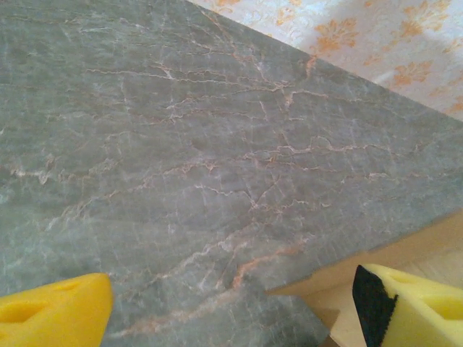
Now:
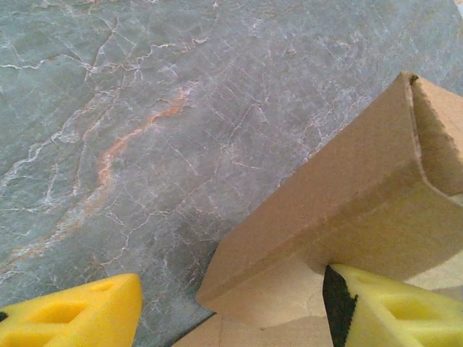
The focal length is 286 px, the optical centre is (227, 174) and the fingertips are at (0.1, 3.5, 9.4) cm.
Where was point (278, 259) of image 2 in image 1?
out of view
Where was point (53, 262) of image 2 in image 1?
[188, 330]
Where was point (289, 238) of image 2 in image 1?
out of view
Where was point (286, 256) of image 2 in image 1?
out of view
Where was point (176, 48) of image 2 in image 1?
[308, 206]
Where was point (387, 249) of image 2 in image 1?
out of view
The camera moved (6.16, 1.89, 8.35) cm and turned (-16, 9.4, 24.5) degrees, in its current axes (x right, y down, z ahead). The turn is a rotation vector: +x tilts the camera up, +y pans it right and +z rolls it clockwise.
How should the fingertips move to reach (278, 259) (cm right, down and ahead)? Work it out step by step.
Match in image 1: out of view, so can't triangulate
Estimated depth ≈ 9.8 cm
Right of the camera = (x - centre x) * depth / focal length = (278 - 227) * 9.8 / 286 = 1.7 cm
Down from the camera = (y - centre y) * depth / focal length = (259 - 174) * 9.8 / 286 = 2.9 cm
From the fingertips = (right, down, depth) - fingertips = (1.7, 2.9, 9.8) - (0.1, 3.5, 9.4) = (1.6, -0.6, 0.4) cm
Would closing now pinch that exact spot? maybe
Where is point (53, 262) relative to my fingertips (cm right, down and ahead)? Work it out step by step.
Match in image 1: (188, 330)
Lens distortion: small
With the camera's turn undone = (188, 330) rotated by (16, -9.4, -24.5) degrees = (194, 253)
Disparity in x = 194 - 53 = 141 px
Pixels from centre = 194 - 227 = -33 px
Depth = (focal length * move right - pixels from centre * move ahead) / disparity = (286 * 6.16 - (-33) * 8.35) / 141 = (1761.76 - (-275.55)) / 141 = 2037.31 / 141 = 14.4 cm
Right of the camera ≈ -8.9 cm
Down from the camera ≈ 4.6 cm
From the fingertips = (right, down, depth) - fingertips = (-8.9, 4.6, 14.4) - (0.1, 3.5, 9.4) = (-9.0, 1.1, 5.0) cm
Would closing now pinch that exact spot? no
